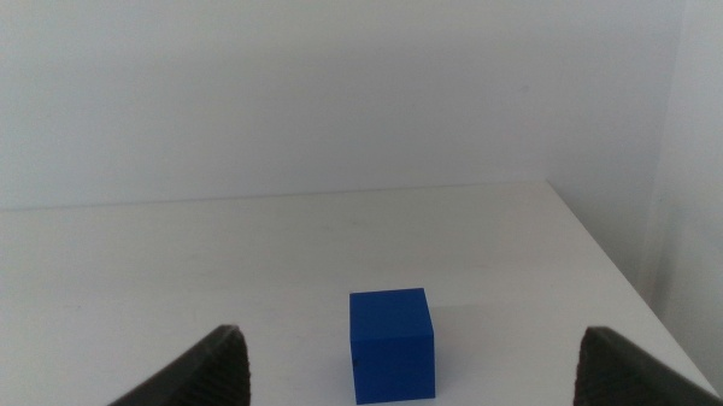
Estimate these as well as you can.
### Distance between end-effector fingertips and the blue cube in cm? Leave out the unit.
20.3

